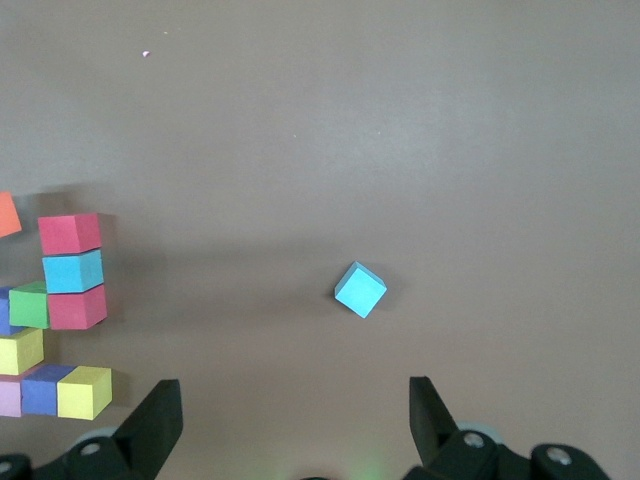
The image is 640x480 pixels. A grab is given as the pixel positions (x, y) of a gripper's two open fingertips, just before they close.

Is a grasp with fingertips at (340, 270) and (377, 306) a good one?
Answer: Yes

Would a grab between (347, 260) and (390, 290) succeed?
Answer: Yes

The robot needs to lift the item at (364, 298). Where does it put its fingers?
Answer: [[344, 307], [373, 266]]

